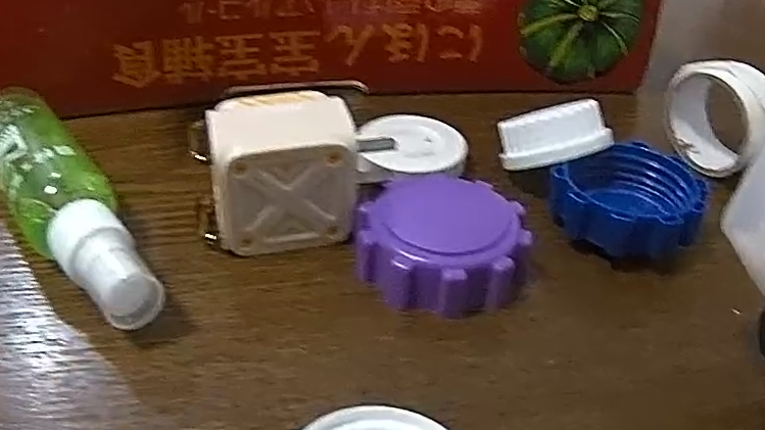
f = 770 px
To find the cream plug adapter in the image after spotting the blue cap located at (627, 199), should I look right or left? Format: JSON
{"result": "left"}

To put the blue cap located at (627, 199) at the image centre by turning the camera, should the camera turn right or left? Format: JSON
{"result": "right"}

Which side of the green spray bottle located at (44, 163) would I tap, right or left as seen in the image, to move it closer to the cream plug adapter? Format: JSON
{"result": "left"}

Scanning sideways across the image, starting from which edge, right or left, would the green spray bottle located at (44, 163) turn up sooner? Format: JSON
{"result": "left"}

